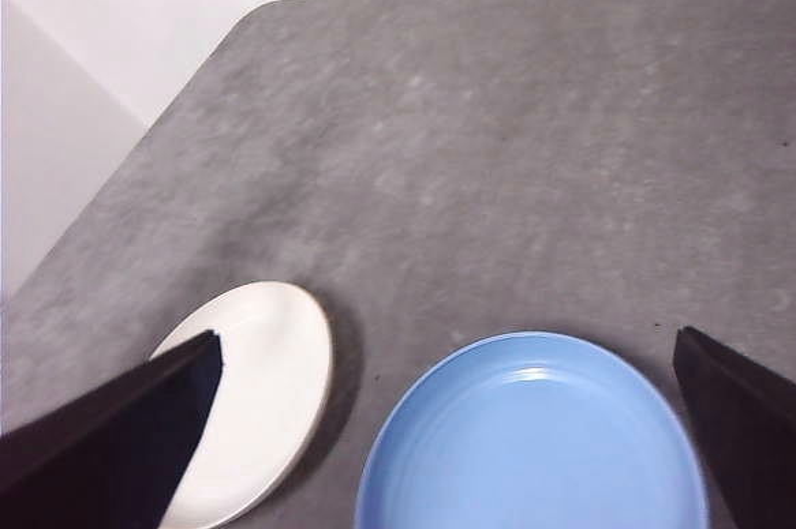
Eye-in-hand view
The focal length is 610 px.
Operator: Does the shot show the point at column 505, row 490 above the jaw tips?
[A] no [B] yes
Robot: A
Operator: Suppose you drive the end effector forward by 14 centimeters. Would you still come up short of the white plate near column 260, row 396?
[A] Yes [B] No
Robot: A
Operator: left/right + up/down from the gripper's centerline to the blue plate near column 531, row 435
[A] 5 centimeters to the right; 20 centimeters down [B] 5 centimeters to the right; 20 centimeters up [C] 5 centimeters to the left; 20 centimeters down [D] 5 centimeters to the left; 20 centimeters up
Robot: A
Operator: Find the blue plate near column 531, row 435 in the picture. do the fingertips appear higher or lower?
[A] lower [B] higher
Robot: B
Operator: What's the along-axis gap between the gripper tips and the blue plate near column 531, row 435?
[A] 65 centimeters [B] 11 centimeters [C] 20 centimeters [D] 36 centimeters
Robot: C
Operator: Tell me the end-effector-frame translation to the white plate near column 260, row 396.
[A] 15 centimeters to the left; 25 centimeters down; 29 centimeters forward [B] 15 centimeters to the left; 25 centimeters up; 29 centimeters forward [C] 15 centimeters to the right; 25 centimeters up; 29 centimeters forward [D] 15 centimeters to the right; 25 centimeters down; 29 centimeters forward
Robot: A
